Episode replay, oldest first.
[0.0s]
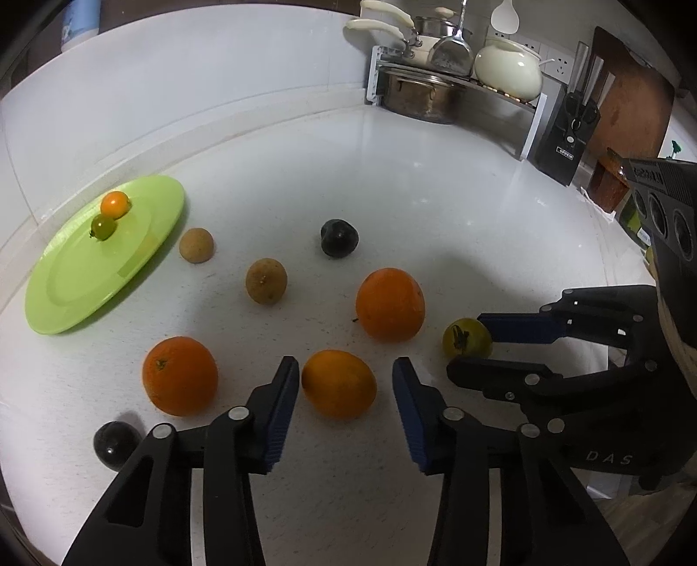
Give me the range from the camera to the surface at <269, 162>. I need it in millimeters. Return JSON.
{"value_mm": 290}
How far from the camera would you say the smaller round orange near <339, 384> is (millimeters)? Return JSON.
{"value_mm": 109}
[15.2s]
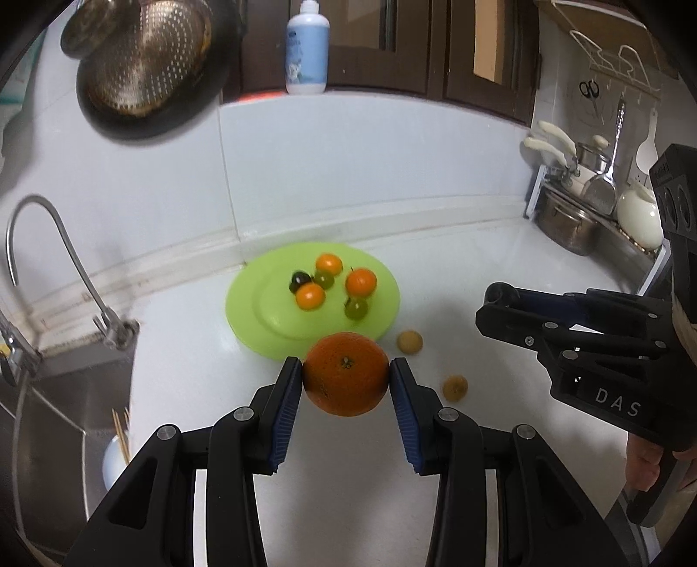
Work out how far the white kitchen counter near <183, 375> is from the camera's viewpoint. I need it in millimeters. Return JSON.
{"value_mm": 253}
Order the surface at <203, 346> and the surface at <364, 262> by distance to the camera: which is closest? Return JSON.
{"value": "surface at <203, 346>"}
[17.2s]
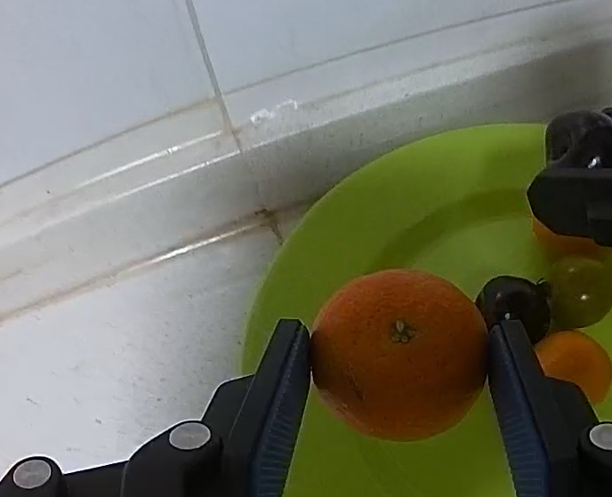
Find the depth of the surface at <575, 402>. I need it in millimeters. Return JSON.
{"value_mm": 83}
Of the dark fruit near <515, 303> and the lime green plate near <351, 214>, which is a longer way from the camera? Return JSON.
{"value": "lime green plate"}
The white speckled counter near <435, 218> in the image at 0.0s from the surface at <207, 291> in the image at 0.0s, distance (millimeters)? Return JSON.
{"value_mm": 205}
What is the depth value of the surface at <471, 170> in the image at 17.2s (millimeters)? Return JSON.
{"value_mm": 228}
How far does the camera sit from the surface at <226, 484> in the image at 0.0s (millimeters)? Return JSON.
{"value_mm": 46}
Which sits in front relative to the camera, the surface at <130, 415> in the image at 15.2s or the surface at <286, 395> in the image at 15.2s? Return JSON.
{"value": "surface at <286, 395> in the image at 15.2s"}
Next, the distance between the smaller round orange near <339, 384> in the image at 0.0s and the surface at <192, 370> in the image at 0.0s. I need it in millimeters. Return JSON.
{"value_mm": 67}
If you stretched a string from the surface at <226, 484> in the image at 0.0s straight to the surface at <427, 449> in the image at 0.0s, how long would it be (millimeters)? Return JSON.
{"value_mm": 56}
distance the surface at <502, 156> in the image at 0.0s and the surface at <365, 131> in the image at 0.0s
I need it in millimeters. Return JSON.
{"value_mm": 280}
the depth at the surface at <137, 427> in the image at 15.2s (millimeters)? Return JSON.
{"value_mm": 196}
